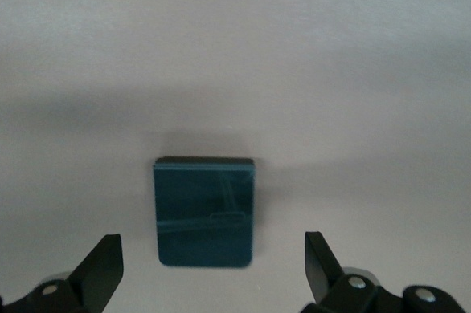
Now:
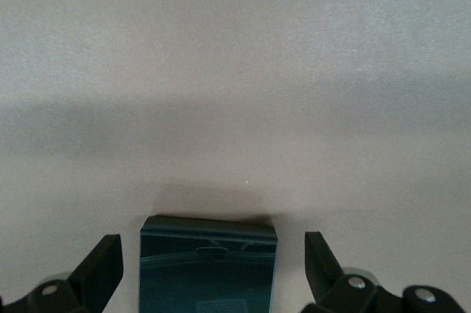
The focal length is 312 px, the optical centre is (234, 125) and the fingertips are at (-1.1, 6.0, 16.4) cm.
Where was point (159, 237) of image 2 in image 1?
[168, 170]
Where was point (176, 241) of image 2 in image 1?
[180, 173]
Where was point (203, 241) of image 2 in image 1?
[201, 172]
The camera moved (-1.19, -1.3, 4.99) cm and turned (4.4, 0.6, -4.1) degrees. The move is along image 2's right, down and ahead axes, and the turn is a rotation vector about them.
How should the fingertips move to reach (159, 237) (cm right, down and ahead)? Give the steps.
Match in image 1: (168, 170)
Lens distortion: small
Without the rotation = (168, 170) rotated by (-4.4, -0.6, 4.1) degrees = (160, 190)
Shift in y = 190 - 237 = -47 px
Pixels from centre = 190 - 125 = 65 px
Depth = (focal length * move down - pixels from centre * move ahead) / shift = (312 * (-1.3) - 65 * 4.99) / (-47) = (-405.6 - 324.35) / (-47) = -729.95 / (-47) = 15.5 cm
Right of the camera = (x - centre x) * depth / focal length = (159 - 234) * 15.5 / 312 = -3.7 cm
Down from the camera = (y - centre y) * depth / focal length = (237 - 125) * 15.5 / 312 = 5.6 cm
From the fingertips = (right, down, depth) - fingertips = (-3.7, 5.6, 15.5) - (-1.1, 6.0, 16.4) = (-2.6, -0.4, -0.9) cm
Between the fingers? maybe
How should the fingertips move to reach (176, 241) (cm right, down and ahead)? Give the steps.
Match in image 1: (180, 173)
Lens distortion: small
Without the rotation = (180, 173) rotated by (-4.4, -0.6, 4.1) degrees = (172, 194)
Shift in y = 194 - 241 = -47 px
Pixels from centre = 194 - 125 = 69 px
Depth = (focal length * move down - pixels from centre * move ahead) / shift = (312 * (-1.3) - 69 * 4.99) / (-47) = (-405.6 - 344.31) / (-47) = -749.91 / (-47) = 16.0 cm
Right of the camera = (x - centre x) * depth / focal length = (176 - 234) * 16.0 / 312 = -3.0 cm
Down from the camera = (y - centre y) * depth / focal length = (241 - 125) * 16.0 / 312 = 5.9 cm
From the fingertips = (right, down, depth) - fingertips = (-3.0, 5.9, 16.0) - (-1.1, 6.0, 16.4) = (-1.9, -0.1, -0.4) cm
Between the fingers? yes
